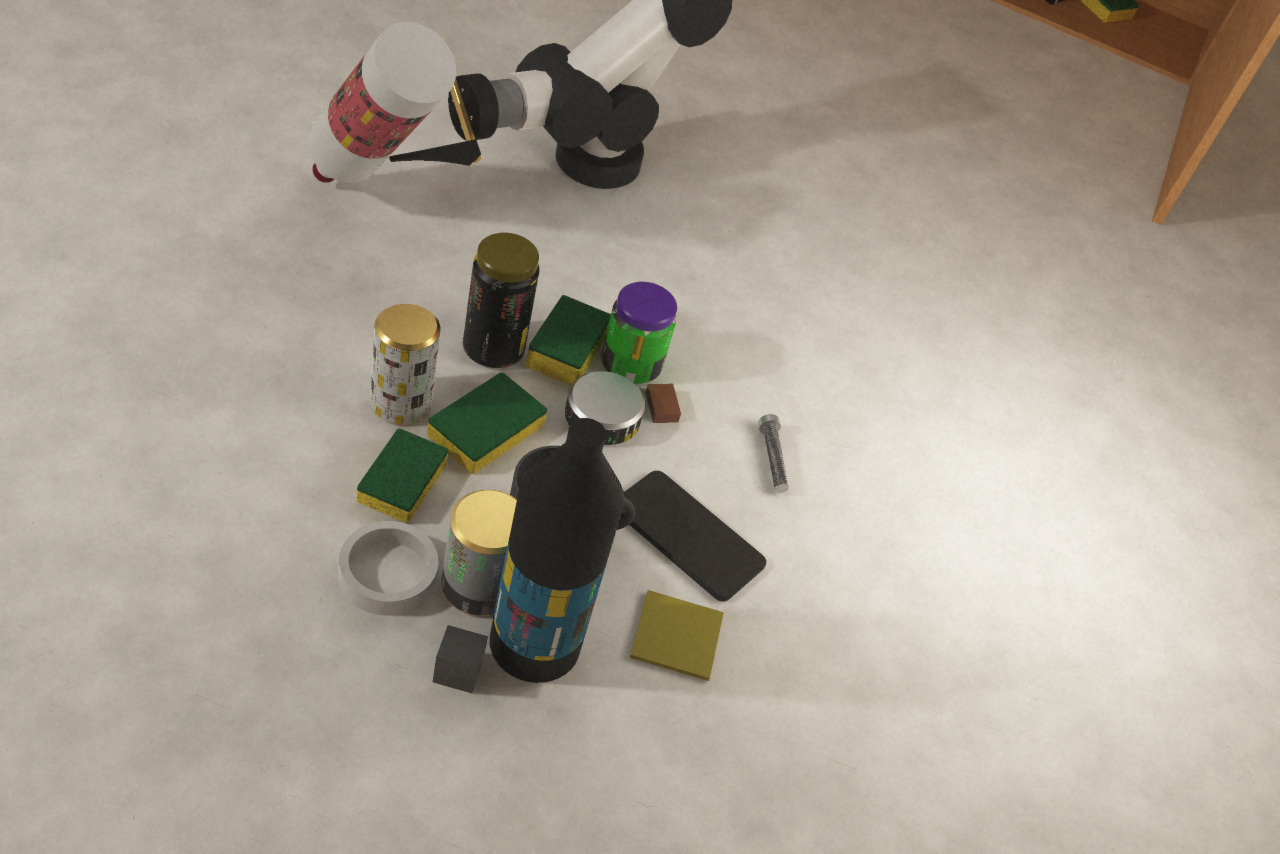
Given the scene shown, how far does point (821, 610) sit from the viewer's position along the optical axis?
1384mm

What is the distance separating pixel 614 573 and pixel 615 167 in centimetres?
61.1

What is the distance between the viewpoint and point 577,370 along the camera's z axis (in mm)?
1501

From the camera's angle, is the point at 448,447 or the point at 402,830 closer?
the point at 402,830

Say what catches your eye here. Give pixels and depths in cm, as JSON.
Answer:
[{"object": "bottle", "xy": [556, 556], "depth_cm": 111.6}]

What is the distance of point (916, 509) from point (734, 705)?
0.348 m

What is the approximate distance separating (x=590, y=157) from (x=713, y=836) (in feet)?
2.968

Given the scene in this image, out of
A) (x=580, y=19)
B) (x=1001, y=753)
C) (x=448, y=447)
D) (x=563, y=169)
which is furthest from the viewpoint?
(x=580, y=19)

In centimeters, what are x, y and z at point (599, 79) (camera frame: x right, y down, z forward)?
(-4.9, -41.8, 162.9)

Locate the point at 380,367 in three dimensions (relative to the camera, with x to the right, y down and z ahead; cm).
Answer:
(-26.5, -6.1, 138.1)

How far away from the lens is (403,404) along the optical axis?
55.51 inches

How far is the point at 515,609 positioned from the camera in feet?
3.918

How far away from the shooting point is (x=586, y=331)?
1.533 m

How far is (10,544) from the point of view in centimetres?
125.6

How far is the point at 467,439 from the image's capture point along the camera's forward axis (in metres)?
1.407

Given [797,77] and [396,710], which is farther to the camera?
[797,77]

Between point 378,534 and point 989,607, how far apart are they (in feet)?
2.097

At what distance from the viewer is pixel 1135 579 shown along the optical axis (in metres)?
1.494
